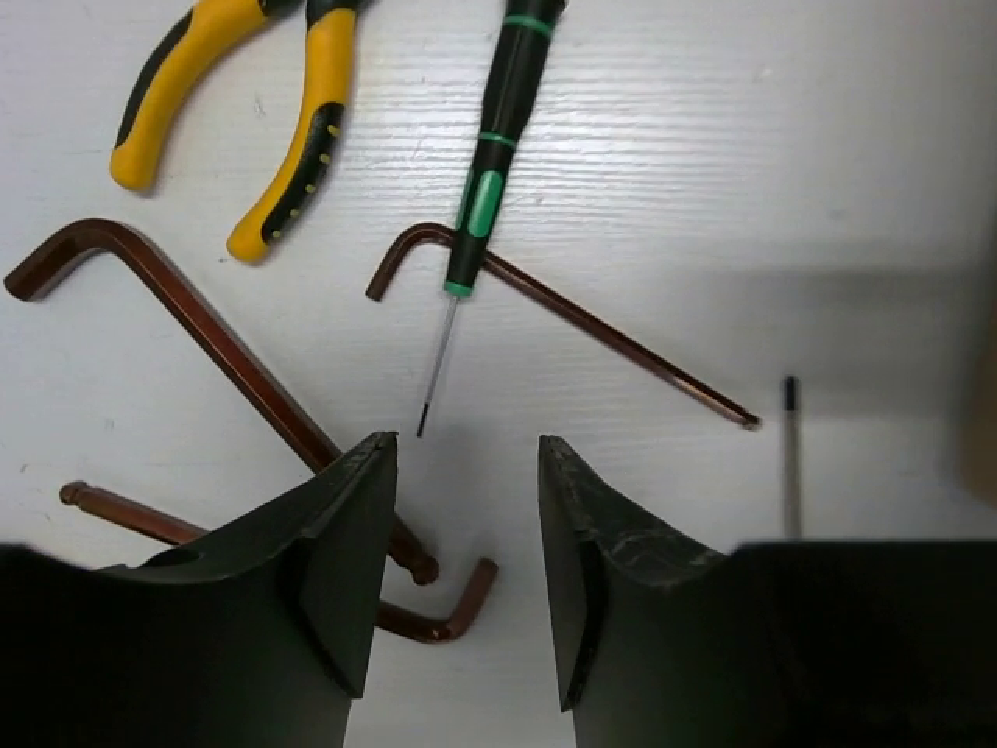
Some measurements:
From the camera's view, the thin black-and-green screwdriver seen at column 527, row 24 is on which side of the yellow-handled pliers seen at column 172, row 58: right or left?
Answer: right
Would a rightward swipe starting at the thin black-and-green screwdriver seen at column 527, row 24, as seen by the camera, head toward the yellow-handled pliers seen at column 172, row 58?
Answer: no
